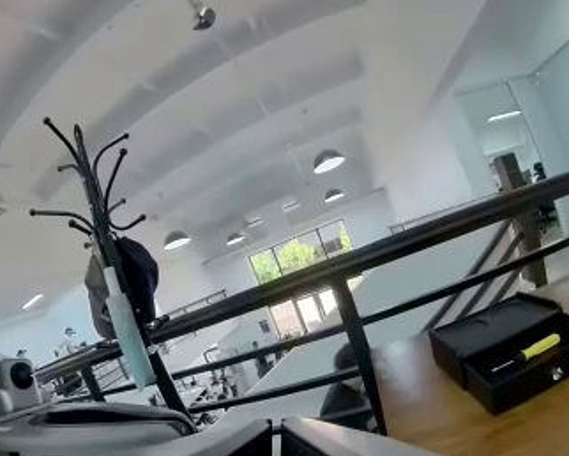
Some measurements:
Depth of the point at (393,350) from the viewer? Report lengths in m. Answer in JSON.
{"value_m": 0.65}

What depth does the camera see the point at (235,60) at? Report lengths in m. Answer in JSON.
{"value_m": 3.33}

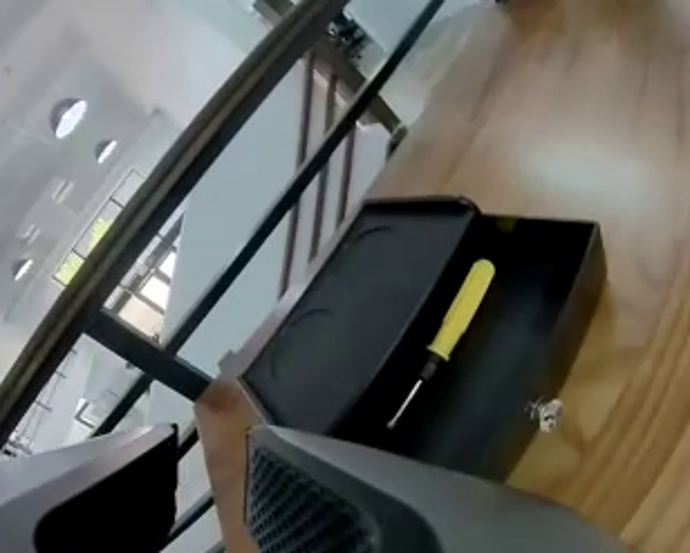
Depth of the point at (341,191) from the viewer? Report lengths in m. Answer in JSON.
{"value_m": 2.27}

What depth does the camera see the point at (496,460) at? Report lengths in m. Answer in JSON.
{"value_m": 0.22}

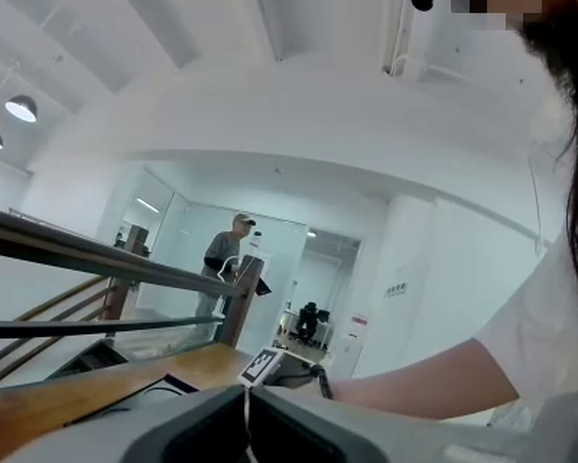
Depth of the point at (143,211) from the viewer? Report lengths in m. Answer in JSON.
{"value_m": 3.55}

What depth does the camera see the point at (84,146) at? Report lengths in m. Answer in JSON.
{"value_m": 2.67}

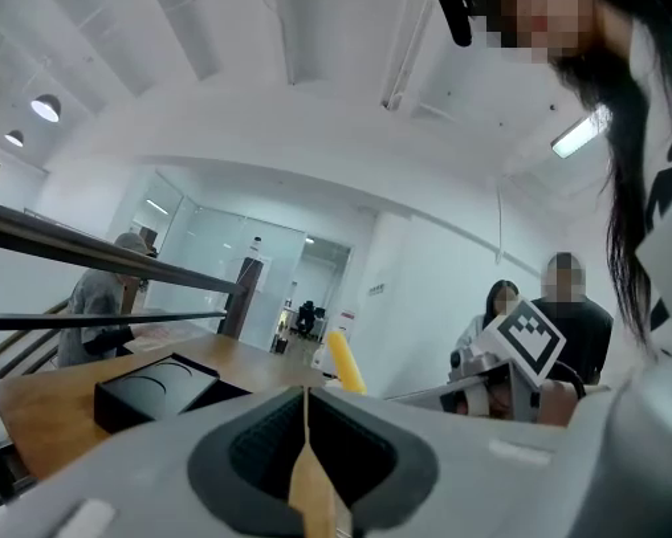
Depth of the point at (195,245) from the viewer? Report lengths in m. Answer in JSON.
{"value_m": 3.43}

What depth does the camera see the point at (322,351) at? Report lengths in m. Answer in JSON.
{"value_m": 2.80}

